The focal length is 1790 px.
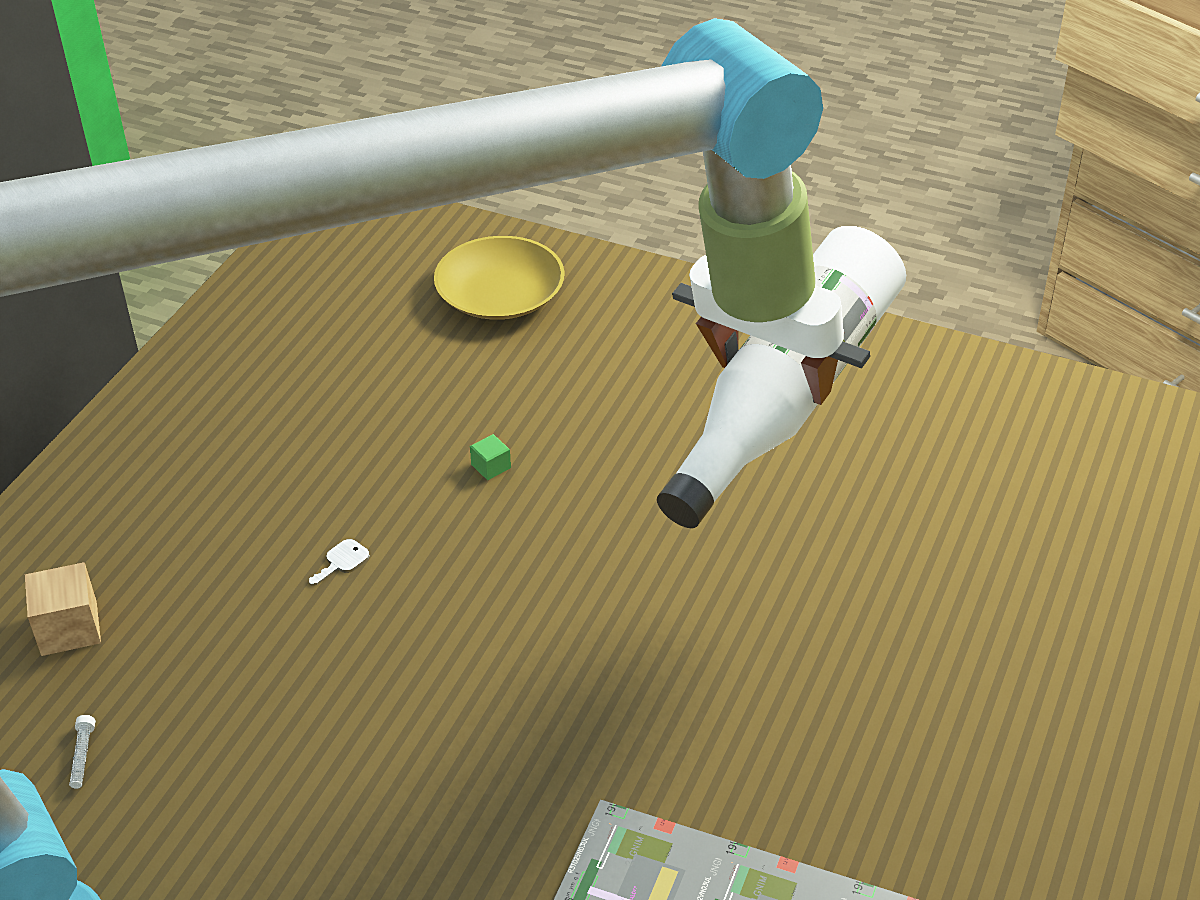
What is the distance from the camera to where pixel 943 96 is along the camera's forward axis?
10.712 feet

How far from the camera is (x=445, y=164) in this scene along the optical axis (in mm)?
835

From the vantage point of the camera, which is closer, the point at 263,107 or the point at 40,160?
the point at 40,160

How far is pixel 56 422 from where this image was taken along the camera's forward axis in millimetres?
1862

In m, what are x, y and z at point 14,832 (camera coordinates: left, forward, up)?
(0.310, 0.947, -0.203)

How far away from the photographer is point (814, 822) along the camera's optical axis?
112.2 centimetres

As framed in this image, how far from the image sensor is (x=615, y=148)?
0.887 metres

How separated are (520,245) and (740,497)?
1.109 ft

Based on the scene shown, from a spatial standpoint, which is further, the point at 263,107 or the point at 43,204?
the point at 263,107

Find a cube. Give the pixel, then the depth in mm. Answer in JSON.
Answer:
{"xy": [490, 457], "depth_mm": 1335}

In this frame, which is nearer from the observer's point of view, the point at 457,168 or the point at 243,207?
the point at 243,207

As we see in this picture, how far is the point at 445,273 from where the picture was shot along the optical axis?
59.37 inches

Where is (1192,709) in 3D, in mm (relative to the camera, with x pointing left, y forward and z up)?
(-393, 1183, -172)

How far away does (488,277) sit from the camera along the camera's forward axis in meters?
1.522

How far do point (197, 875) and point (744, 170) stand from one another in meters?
0.546

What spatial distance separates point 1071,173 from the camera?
2.569 meters

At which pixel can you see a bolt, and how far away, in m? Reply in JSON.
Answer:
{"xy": [81, 749], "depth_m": 1.159}

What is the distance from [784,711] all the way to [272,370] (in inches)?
20.57

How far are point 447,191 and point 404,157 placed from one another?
3.0cm
